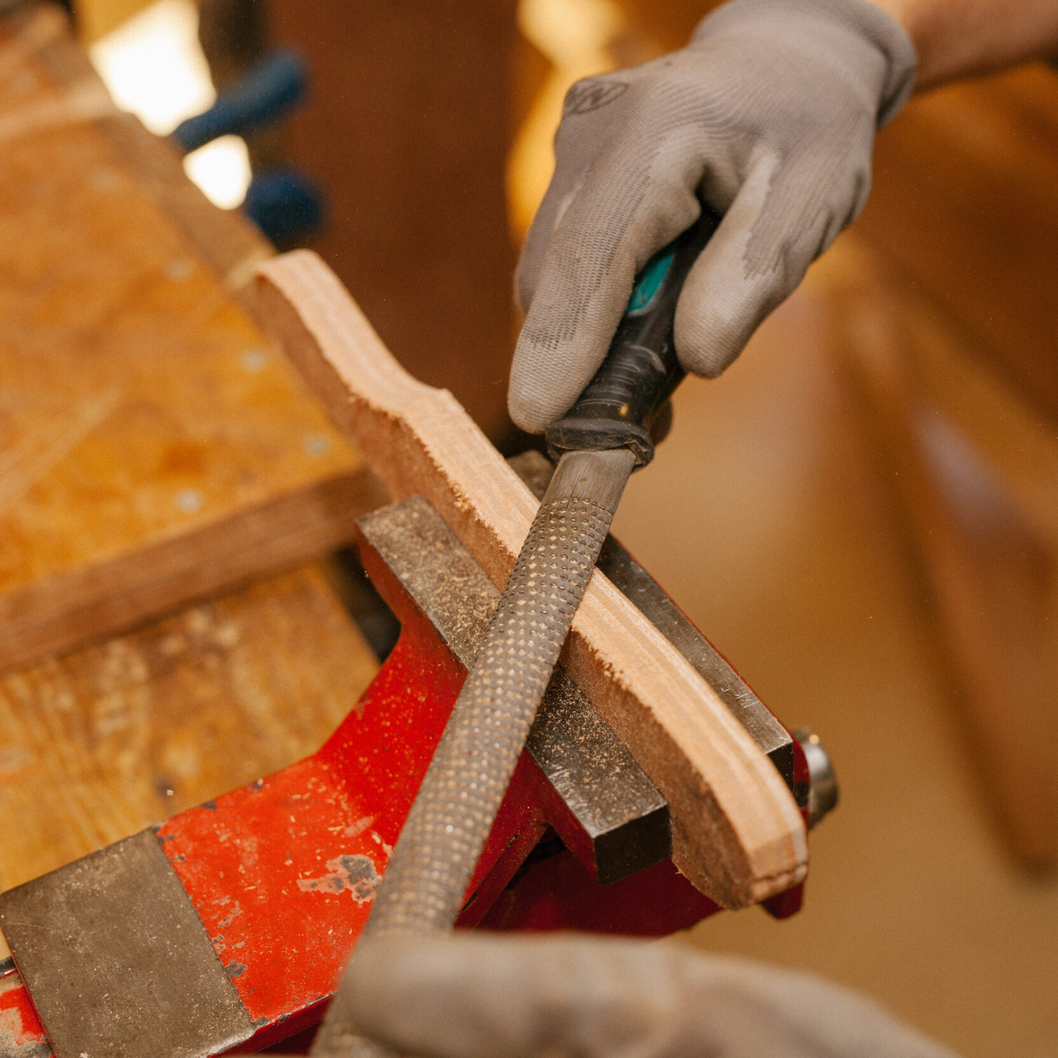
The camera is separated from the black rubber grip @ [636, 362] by 27.9 inches.
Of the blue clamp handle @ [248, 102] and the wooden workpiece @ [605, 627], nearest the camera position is the wooden workpiece.
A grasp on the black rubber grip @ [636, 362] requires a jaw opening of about 1.2 inches.
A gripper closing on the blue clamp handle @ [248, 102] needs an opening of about 1.2 inches.
